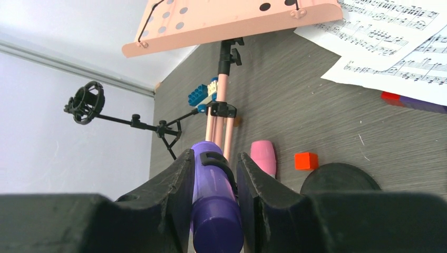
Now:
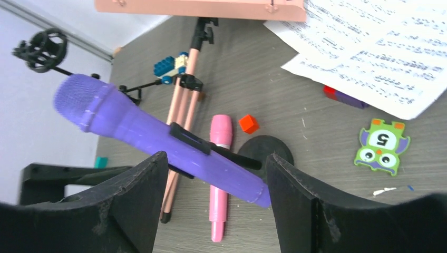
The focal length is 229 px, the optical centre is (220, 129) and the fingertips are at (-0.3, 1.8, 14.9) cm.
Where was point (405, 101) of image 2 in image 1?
out of view
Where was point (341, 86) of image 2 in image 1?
[406, 90]
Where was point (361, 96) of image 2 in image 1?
[440, 98]
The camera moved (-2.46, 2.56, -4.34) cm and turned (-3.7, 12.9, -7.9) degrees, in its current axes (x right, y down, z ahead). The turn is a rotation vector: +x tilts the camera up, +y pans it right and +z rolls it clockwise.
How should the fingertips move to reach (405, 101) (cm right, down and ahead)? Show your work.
In image 1: out of view, so can't triangulate
Estimated depth: about 27.7 cm
Right of the camera: about 22.7 cm
Down from the camera: about -3.4 cm
Offset = (right, down, depth) - fingertips = (22.7, -3.4, 27.7) - (-0.3, 1.8, 14.9) = (23.0, -5.2, 12.8) cm
Would the fingertips close on that exact spot? no
